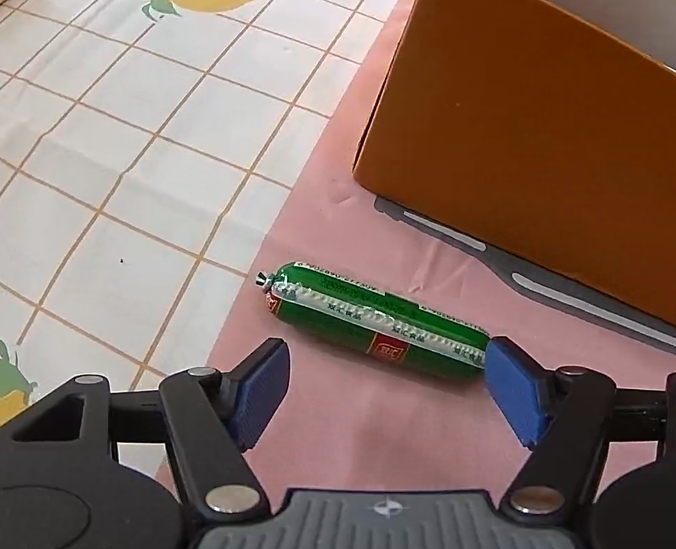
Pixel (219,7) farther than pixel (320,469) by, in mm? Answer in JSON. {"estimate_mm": 103}
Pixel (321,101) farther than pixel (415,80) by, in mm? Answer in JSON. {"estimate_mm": 82}
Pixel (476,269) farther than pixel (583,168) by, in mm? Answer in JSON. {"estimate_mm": 50}
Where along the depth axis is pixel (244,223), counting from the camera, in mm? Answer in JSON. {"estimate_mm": 211}
